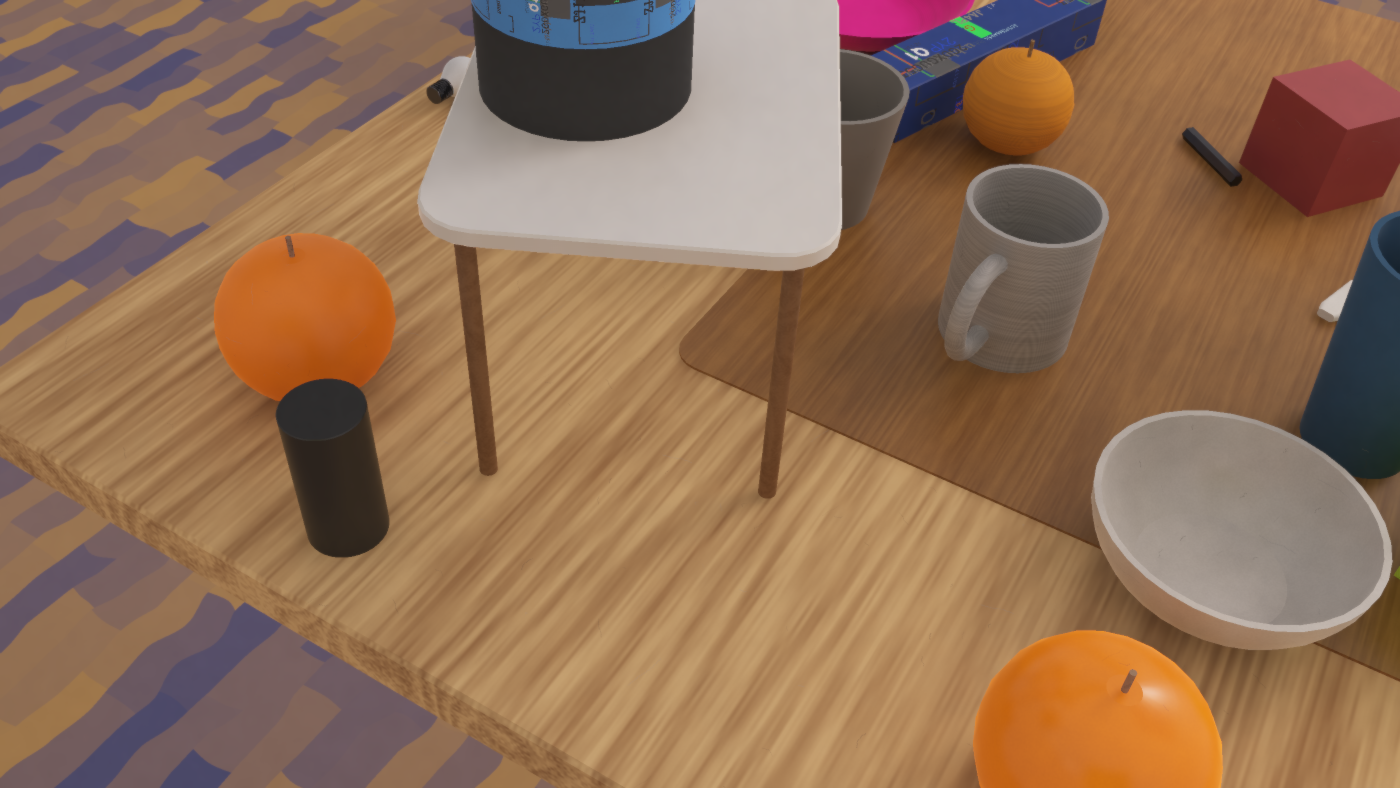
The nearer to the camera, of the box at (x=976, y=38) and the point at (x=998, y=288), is the point at (x=998, y=288).
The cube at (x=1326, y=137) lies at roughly seventy-two centimetres from the camera.
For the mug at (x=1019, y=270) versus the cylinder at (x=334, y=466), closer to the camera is the cylinder.
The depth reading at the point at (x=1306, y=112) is seventy-three centimetres.
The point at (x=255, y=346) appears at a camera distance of fifty-five centimetres.
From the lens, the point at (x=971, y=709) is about fifty centimetres away.
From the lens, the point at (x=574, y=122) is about forty-nine centimetres away.
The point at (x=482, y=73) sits fifty-one centimetres from the camera.
